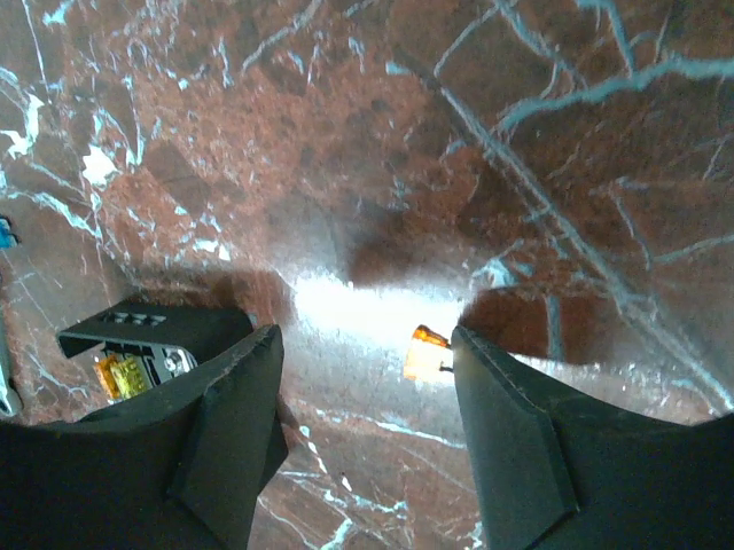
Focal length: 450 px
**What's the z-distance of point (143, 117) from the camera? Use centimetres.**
The depth is 16.9 cm.

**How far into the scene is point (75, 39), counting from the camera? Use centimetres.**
I'd estimate 16.8 cm.

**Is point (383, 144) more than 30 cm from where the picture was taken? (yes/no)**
no

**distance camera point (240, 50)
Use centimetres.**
14.2 cm from the camera.

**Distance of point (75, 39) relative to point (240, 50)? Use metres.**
Roughly 0.077 m in a straight line.

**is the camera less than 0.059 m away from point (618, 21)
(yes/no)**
no

